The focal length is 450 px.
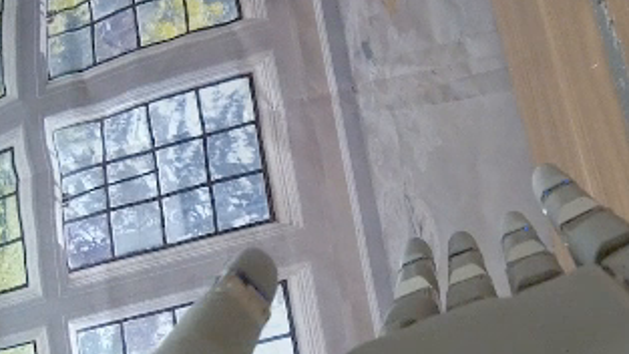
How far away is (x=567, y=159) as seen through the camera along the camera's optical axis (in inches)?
13.36

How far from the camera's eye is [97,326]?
59.1cm

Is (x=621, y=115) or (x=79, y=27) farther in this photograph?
(x=79, y=27)

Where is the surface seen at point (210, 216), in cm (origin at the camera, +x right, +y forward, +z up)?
(-11.5, 55.7, -4.3)

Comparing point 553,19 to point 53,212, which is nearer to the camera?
point 553,19

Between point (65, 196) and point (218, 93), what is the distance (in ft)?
0.75

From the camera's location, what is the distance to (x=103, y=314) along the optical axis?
0.59 m

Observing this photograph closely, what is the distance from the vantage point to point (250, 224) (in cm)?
54.0

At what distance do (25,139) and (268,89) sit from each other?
33.4 cm

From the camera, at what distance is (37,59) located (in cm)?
68.0

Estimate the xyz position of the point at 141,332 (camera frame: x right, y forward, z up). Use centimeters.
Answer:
(-19.3, 56.6, -16.8)

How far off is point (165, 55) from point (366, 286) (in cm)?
36.1

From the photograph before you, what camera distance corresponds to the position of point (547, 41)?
327 mm

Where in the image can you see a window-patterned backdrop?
[77,133]

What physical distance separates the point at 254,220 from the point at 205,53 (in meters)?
0.20

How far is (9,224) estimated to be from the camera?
66.7cm

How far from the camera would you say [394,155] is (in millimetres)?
506

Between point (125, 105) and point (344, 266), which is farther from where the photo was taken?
point (125, 105)
